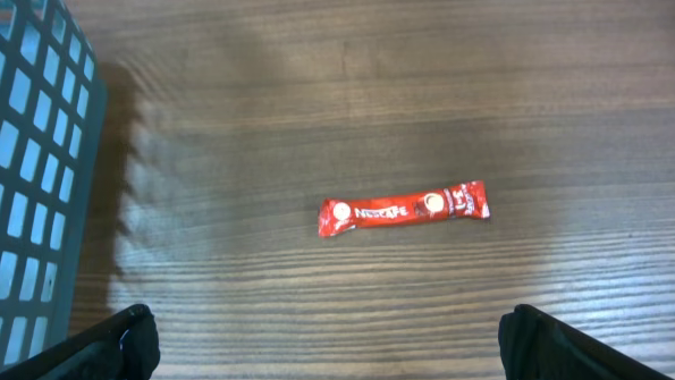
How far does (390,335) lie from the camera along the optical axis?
0.302 meters

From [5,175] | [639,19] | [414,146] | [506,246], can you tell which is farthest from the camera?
[639,19]

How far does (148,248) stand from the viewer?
1.037 feet

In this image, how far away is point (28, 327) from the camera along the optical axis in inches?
9.05

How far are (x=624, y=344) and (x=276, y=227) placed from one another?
1.024 ft

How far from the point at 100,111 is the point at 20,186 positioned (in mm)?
141

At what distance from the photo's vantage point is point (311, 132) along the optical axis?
359mm

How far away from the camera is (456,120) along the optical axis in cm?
37.0

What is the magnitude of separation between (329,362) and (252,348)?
0.063 metres

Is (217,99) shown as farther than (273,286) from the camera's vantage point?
Yes

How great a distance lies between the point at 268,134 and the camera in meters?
0.356

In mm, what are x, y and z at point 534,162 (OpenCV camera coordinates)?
(192, -26, 359)

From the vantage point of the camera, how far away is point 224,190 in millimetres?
336

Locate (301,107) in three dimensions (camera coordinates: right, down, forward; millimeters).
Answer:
(-36, -82, 367)

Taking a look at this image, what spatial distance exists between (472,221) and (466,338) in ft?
0.332

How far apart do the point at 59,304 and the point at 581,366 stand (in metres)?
0.331

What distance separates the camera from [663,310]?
318 mm

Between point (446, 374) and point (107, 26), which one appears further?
point (107, 26)

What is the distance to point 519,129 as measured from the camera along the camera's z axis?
37.0 centimetres

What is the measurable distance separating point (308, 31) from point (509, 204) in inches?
10.73

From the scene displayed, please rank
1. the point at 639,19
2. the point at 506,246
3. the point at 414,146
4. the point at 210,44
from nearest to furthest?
the point at 506,246 < the point at 414,146 < the point at 210,44 < the point at 639,19

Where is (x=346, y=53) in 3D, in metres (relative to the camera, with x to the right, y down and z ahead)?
(0.010, -0.144, 0.391)

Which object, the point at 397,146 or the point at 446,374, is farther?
the point at 397,146
